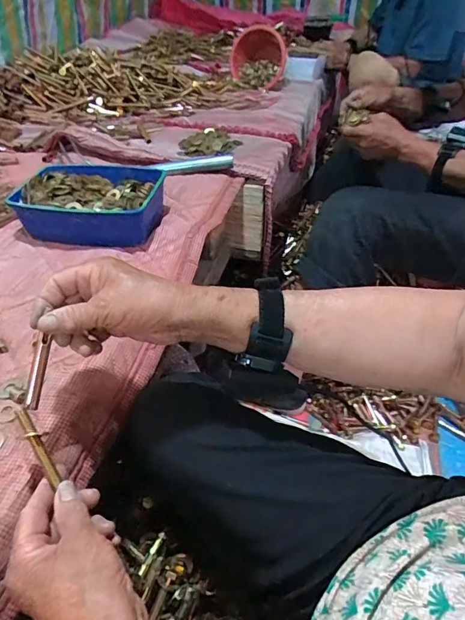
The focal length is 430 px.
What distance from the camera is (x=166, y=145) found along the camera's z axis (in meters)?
0.965

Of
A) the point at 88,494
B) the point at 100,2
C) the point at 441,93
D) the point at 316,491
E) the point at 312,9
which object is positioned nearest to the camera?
the point at 88,494

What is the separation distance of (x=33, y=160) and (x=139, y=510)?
0.684 m

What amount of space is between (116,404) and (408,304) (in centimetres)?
30.9

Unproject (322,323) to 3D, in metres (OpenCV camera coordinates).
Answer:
(0.076, 0.011, 0.363)

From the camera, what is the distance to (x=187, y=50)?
62.27 inches

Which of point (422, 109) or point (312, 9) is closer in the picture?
point (422, 109)

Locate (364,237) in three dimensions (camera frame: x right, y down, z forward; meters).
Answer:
(0.247, -0.135, 0.803)

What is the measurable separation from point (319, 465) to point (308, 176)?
1256mm

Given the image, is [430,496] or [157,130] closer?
[430,496]

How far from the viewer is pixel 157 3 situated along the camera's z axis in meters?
2.209

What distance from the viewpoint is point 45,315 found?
0.347 metres

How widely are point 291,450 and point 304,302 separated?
14.8 cm

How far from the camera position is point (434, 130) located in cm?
187.0

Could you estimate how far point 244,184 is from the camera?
31.76 inches

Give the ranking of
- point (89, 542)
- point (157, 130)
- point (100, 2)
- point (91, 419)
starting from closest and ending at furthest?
point (89, 542) < point (91, 419) < point (157, 130) < point (100, 2)

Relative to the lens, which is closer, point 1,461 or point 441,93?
point 1,461

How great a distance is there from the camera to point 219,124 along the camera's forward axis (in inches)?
41.19

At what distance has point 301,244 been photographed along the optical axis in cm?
120.2

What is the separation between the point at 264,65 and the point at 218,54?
1.443 feet

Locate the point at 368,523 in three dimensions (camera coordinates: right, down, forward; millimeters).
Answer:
(120, 188, 379)

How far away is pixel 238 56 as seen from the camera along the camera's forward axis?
134.2 centimetres

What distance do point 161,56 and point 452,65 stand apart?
45.69 inches
